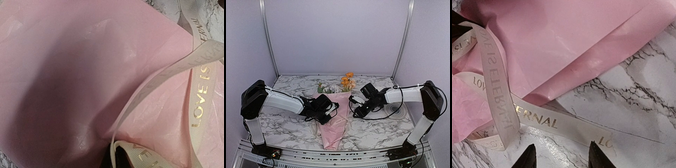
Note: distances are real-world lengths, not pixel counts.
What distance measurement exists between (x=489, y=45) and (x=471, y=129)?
0.328ft

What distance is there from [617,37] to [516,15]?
10.0 centimetres

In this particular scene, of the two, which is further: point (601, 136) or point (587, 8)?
point (601, 136)

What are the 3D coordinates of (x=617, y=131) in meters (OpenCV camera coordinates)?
(0.055, 0.048, 0.120)

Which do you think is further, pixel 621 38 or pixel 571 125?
pixel 571 125

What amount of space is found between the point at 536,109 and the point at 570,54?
6.0 centimetres

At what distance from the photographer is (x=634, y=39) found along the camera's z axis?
0.098 m

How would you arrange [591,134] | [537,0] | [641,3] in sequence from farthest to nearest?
[591,134]
[537,0]
[641,3]

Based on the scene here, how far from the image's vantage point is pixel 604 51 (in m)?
0.107

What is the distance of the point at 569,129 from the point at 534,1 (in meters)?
0.132

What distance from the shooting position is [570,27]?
0.330 ft

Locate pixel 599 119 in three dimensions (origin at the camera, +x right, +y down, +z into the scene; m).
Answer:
(0.036, 0.035, 0.124)

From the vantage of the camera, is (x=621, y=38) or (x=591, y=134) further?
(x=591, y=134)

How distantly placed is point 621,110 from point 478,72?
0.535 ft

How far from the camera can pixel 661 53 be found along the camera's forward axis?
114 mm

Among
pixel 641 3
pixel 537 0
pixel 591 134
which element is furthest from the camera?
pixel 591 134

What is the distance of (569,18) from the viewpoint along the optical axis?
0.099 metres

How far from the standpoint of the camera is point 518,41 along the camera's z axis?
11.5cm

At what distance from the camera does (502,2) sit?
118 mm

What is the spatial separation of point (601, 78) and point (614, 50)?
0.032 metres

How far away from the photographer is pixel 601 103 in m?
0.124

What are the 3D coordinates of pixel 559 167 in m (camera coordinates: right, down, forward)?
(-0.005, 0.095, 0.128)

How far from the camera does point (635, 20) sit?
0.087 meters
